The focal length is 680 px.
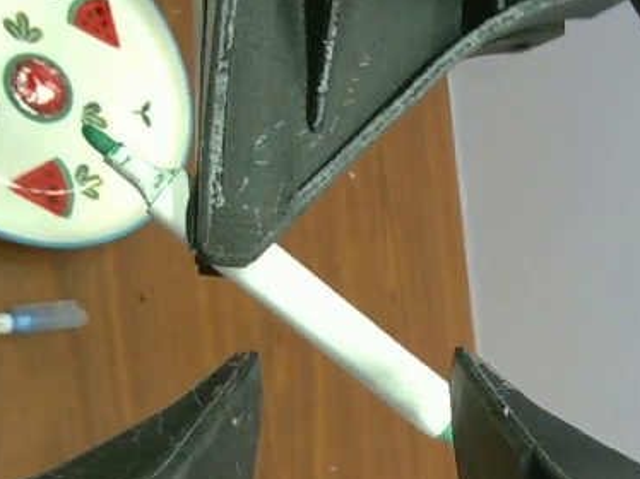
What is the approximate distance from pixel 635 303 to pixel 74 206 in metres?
0.539

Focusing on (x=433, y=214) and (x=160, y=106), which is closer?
(x=160, y=106)

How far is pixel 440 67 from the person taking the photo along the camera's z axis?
15.2 cm

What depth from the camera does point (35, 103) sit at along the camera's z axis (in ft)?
1.326

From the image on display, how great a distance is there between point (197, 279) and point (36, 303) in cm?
11.8

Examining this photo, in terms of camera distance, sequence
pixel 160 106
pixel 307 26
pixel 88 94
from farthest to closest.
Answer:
pixel 160 106
pixel 88 94
pixel 307 26

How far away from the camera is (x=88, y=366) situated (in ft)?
1.332

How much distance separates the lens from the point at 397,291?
2.178ft

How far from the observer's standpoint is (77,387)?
39.9cm

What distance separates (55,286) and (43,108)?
0.344 ft

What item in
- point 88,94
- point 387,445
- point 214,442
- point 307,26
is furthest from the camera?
point 387,445

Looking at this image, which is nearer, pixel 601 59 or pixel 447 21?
pixel 447 21

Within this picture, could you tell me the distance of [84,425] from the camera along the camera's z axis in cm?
39.7

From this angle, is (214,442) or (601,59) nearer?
(214,442)

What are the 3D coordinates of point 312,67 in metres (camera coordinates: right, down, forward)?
(-0.001, -0.036, 0.143)

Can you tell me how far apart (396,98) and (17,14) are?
0.335m

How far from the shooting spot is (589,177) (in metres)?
0.707

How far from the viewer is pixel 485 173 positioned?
2.581 ft

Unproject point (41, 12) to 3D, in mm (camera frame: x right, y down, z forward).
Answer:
(-165, -135, 418)

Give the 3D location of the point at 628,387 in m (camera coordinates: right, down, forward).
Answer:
(0.315, 0.151, 0.659)

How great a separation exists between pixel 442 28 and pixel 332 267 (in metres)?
0.449

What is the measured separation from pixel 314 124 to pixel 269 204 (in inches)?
0.76

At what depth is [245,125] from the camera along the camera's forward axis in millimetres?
140
